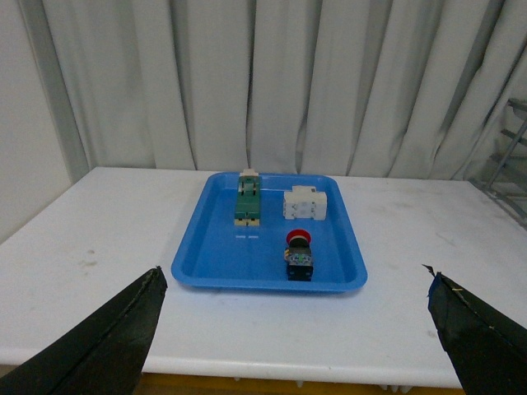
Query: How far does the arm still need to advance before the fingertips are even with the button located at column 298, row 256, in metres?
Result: 0.283 metres
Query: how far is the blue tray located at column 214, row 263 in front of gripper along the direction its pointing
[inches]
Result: 11.9 inches
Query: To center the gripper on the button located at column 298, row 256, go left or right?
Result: Right
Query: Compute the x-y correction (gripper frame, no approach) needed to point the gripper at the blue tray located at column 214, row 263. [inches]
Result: Left: 3.2 inches, then down: 10.0 inches
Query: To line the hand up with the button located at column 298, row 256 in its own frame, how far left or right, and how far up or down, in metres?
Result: Right: 0.041 metres, then down: 0.225 metres
